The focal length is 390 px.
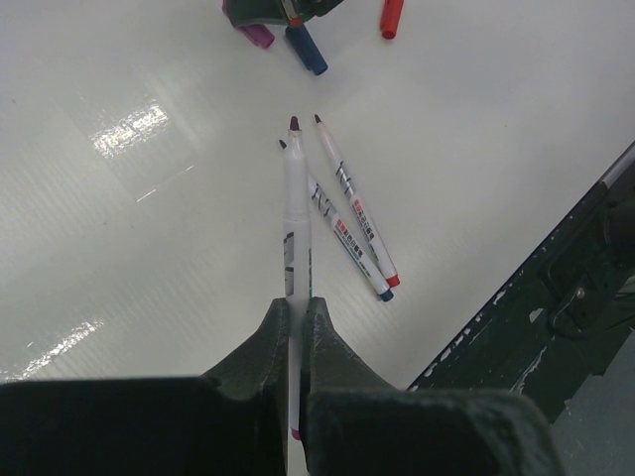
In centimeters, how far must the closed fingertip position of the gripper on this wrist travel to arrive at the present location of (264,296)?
10.8

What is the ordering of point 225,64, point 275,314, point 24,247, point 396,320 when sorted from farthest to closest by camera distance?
point 396,320 > point 225,64 > point 24,247 > point 275,314

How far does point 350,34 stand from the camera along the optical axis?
11.64 inches

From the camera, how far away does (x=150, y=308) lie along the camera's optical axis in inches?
8.97

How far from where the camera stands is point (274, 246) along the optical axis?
0.26 m

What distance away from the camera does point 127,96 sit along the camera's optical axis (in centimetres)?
23.6

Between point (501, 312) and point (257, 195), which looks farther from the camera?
point (501, 312)

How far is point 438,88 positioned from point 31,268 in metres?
0.31

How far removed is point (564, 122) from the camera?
36.6 cm

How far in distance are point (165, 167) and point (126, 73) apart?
0.205ft

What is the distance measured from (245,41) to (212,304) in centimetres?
18.1

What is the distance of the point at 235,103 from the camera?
0.850 feet

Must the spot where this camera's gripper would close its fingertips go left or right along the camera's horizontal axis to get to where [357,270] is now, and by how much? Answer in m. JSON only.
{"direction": "right", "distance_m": 0.033}

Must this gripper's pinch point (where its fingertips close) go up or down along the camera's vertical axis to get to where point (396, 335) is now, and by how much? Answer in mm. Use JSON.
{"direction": "down", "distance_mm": 44}

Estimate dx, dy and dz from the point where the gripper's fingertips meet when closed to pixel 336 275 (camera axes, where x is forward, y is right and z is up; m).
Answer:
(0.122, 0.018, 0.001)

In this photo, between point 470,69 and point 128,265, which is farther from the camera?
point 470,69

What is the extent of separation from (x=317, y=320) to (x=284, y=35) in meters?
0.24

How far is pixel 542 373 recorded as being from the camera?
31.7 centimetres

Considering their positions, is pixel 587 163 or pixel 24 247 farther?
pixel 587 163

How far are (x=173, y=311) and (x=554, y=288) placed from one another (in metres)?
0.31

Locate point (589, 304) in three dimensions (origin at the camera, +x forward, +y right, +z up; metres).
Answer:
(0.340, 0.238, -0.057)

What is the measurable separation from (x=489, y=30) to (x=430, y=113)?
0.371 feet

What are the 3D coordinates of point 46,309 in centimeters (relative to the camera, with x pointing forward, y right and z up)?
(21.0, -15.2, -3.8)

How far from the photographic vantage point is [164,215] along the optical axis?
23.6 centimetres

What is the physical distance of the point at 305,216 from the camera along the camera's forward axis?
131mm

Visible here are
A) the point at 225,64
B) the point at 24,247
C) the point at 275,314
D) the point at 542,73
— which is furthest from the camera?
the point at 542,73

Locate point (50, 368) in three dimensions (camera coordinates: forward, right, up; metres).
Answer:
(0.208, -0.149, -0.069)
